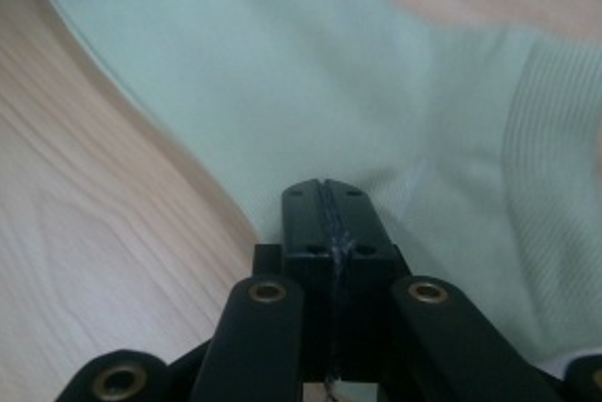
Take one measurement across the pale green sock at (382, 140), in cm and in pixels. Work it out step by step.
Actual size ≈ 14.5 cm
Edges: (79, 39), (600, 213)
Size in the image = √((600 − 79)² + (213 − 39)²) = 549 px
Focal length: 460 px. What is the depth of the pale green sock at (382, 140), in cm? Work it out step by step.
Distance = focal length × actual size ÷ size in the image = 460 × 14.5 ÷ 549 = 12.1 cm
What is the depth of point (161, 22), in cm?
14.0
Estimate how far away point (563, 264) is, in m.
0.087
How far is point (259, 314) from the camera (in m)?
0.066
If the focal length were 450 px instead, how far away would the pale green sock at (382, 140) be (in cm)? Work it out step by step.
Distance = focal length × actual size ÷ size in the image = 450 × 14.5 ÷ 549 = 11.9 cm
